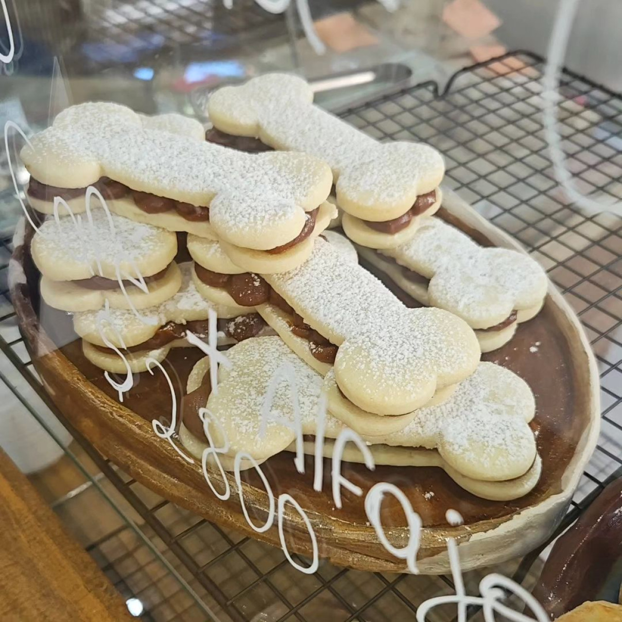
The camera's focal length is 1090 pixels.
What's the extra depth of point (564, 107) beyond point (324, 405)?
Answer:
About 67 millimetres further away.
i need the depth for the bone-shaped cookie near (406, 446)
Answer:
Its depth is about 337 millimetres.
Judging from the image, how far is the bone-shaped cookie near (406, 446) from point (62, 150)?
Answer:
Estimated: 164 millimetres.
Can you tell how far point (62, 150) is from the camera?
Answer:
Roughly 391 millimetres from the viewpoint.
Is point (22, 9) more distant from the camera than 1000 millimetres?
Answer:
no
